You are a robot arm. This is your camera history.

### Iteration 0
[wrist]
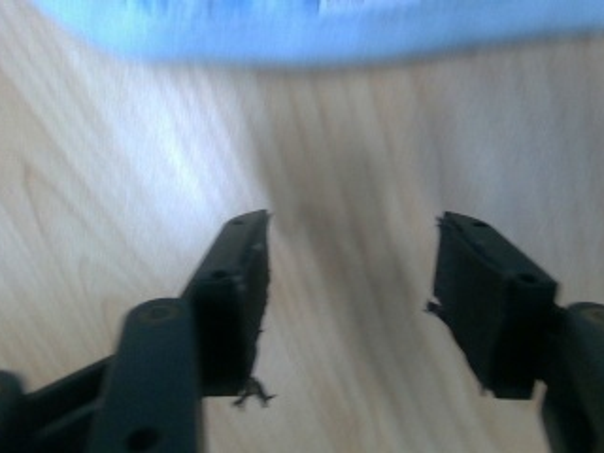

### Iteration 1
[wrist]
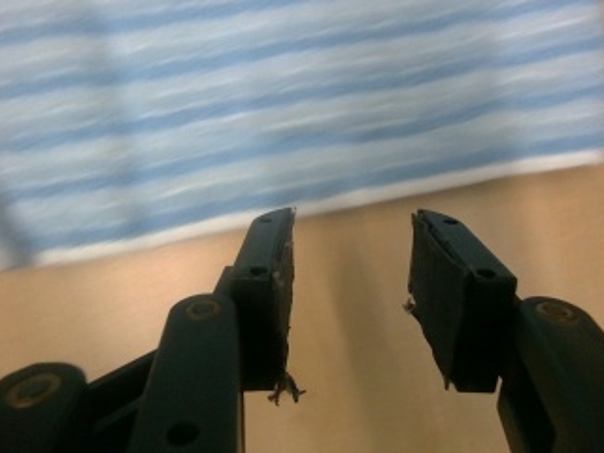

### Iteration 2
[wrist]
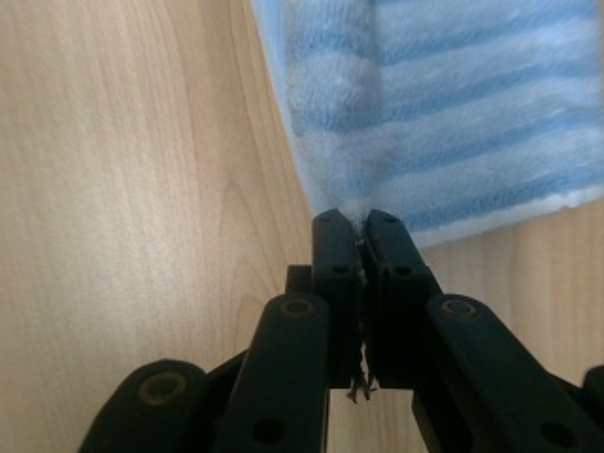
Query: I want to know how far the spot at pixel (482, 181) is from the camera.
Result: 0.163m
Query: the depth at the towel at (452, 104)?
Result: 0.158m
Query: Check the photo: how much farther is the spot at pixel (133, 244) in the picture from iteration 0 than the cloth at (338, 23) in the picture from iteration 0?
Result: 0.023m
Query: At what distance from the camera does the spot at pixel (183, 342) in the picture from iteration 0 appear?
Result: 0.062m
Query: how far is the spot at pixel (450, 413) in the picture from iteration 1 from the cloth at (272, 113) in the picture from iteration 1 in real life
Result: 0.154m
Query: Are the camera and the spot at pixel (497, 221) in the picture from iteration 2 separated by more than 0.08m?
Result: yes
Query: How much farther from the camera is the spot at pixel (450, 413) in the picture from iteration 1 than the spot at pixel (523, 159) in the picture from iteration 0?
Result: 0.062m
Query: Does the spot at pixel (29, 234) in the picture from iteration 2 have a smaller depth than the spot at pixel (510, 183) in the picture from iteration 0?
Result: no
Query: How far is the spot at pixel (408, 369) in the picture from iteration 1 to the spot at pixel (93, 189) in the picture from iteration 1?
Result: 0.152m
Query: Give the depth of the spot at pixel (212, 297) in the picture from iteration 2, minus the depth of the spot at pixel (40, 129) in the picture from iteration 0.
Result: 0.047m
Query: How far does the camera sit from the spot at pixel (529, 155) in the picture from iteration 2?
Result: 0.162m
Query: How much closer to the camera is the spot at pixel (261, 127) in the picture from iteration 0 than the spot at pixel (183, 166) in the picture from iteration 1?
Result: 0.048m
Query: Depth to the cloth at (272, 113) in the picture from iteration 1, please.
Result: 0.166m
